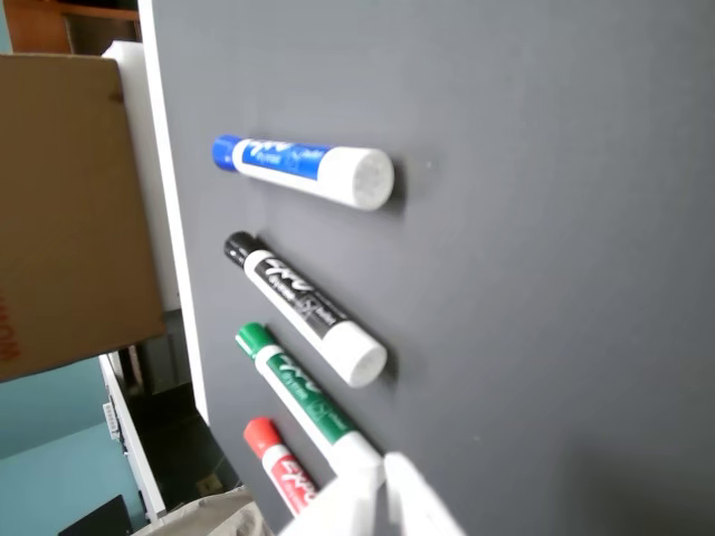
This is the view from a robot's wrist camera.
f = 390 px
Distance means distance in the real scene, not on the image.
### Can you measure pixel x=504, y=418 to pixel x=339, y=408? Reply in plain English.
It's about 0.092 m.

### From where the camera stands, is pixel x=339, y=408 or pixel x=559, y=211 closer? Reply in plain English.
Pixel x=559, y=211, it seems.

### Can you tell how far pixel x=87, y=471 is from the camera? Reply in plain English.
The depth is 2.199 m.

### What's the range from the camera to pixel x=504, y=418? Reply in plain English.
Looks like 0.106 m.

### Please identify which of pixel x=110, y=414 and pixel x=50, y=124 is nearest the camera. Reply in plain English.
Looks like pixel x=50, y=124.

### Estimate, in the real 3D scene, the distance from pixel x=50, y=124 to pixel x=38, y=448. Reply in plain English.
Estimated: 2.643 m.

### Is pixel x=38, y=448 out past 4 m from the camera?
No.

